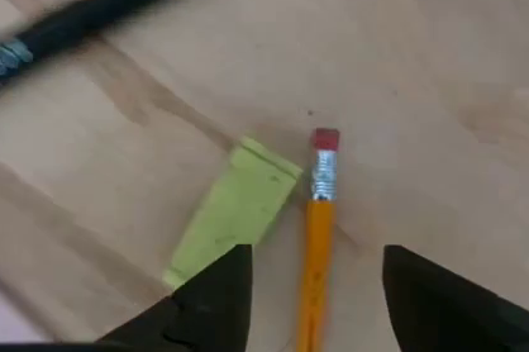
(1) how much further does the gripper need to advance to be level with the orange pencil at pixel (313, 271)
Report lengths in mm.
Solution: 10
